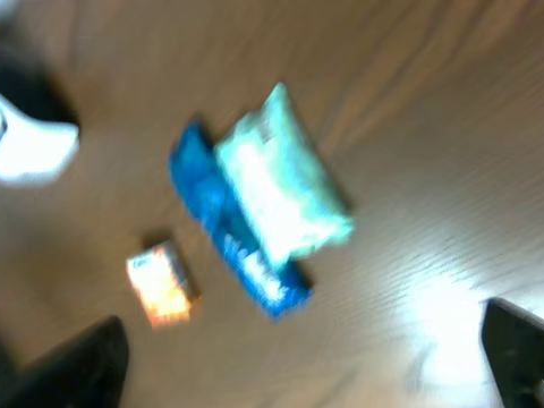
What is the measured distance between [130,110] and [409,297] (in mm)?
322

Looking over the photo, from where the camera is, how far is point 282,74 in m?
0.30

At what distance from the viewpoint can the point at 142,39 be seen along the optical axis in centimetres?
35.2

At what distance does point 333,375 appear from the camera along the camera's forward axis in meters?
0.36

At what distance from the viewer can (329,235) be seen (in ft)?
0.96

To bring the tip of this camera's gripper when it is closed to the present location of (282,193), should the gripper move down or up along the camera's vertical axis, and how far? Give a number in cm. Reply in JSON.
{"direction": "up", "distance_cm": 4.3}

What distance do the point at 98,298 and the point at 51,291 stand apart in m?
0.10

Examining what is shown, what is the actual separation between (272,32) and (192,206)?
16.5 centimetres

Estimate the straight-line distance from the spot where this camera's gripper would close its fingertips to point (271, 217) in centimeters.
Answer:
20.9

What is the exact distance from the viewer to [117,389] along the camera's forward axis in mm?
96

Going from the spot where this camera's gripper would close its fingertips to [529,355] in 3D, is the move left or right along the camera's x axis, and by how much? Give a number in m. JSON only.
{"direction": "right", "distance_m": 0.048}

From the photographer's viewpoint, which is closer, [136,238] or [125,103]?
[125,103]

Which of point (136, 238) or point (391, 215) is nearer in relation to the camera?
point (391, 215)

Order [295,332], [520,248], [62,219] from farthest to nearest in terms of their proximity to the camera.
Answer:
[62,219]
[295,332]
[520,248]

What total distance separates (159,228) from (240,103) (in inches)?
6.79

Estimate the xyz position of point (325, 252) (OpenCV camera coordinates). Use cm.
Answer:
(4.8, 4.3, 32.4)

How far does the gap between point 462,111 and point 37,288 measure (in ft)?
1.98

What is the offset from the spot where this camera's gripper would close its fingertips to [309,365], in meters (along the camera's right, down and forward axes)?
(0.033, 0.127, 0.271)

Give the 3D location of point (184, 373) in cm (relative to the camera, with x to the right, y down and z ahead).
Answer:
(-10.8, 21.0, 46.0)

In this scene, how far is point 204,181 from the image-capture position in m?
0.33

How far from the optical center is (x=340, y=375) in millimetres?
352

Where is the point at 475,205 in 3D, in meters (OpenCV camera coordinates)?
(0.148, 0.001, 0.258)

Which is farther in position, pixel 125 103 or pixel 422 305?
pixel 125 103

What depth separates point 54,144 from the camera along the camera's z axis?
16.32 inches

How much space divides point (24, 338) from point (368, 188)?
2.077 feet

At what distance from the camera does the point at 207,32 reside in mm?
320

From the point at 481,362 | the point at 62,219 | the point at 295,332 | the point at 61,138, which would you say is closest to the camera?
the point at 481,362
